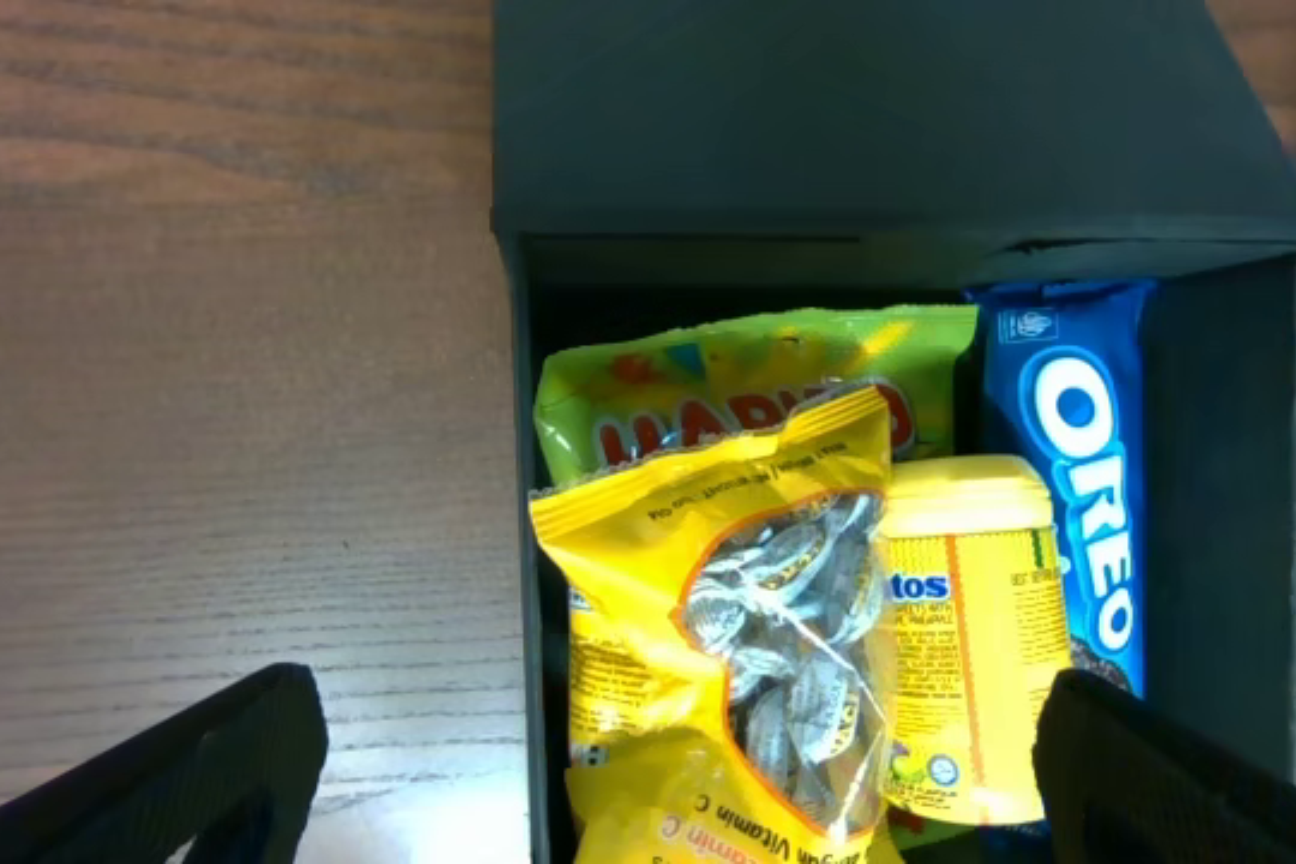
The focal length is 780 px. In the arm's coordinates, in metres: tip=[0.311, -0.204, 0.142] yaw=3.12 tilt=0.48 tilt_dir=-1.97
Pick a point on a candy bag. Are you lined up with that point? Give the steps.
Candy bag: at (726, 601)
Going straight down, the gripper lands at: (617, 612)
Gap right in the picture ≈ 0.021 m
Gap up in the picture ≈ 0.001 m
Picture right, in the arm's axes = (cos(yaw), sin(yaw)) = (cos(3.12), sin(3.12)) = (-1.000, 0.022)
Picture up, in the arm's axes = (-sin(yaw), cos(yaw)) = (-0.022, -1.000)
Move = gap right * picture right + gap up * picture up = 0.021 * (-1.000, 0.022) + 0.001 * (-0.022, -1.000) = (-0.021, -0.001) m
New position = tip + move = (0.311, -0.204) + (-0.021, -0.001) = (0.290, -0.205) m
Length of the move = sqrt((-0.021)^2 + (-0.001)^2) = 0.021 m
Lined up (within 0.02 m)? 0.021 >= 0.02, so no
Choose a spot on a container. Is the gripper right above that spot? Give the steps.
Container: at (860, 109)
Going straight down, the gripper lands at: (617, 612)
Gap right in the picture ≈ 0.057 m
Gap up in the picture ≈ 0.106 m
Picture right, in the arm's axes = (cos(yaw), sin(yaw)) = (cos(3.12), sin(3.12)) = (-1.000, 0.022)
Picture up, in the arm's axes = (-sin(yaw), cos(yaw)) = (-0.022, -1.000)
Move = gap right * picture right + gap up * picture up = 0.057 * (-1.000, 0.022) + 0.106 * (-0.022, -1.000) = (-0.059, -0.105) m
New position = tip + move = (0.311, -0.204) + (-0.059, -0.105) = (0.252, -0.309) m
Length of the move = sqrt((-0.059)^2 + (-0.105)^2) = 0.120 m
Lined up (within 0.02 m)? 0.120 >= 0.02, so no
